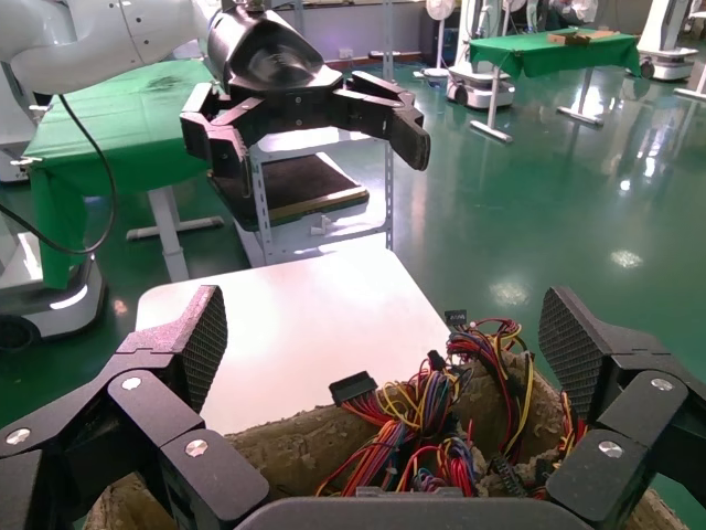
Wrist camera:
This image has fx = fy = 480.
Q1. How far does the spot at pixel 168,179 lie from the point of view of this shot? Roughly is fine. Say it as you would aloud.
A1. Five feet.

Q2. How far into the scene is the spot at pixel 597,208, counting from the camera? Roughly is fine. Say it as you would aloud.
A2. Nine feet.

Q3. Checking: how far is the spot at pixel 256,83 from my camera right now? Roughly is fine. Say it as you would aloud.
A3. One foot.

